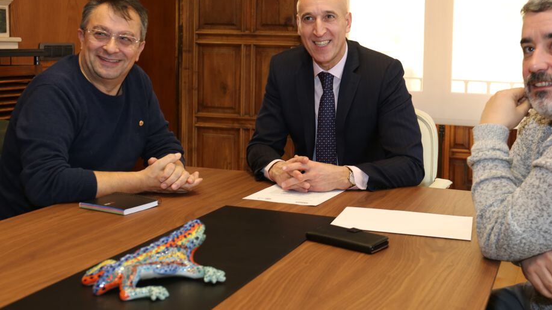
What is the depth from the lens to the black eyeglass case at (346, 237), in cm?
138.6
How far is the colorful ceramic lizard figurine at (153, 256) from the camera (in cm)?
111.3
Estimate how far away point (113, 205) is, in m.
1.65
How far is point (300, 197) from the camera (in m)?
1.83
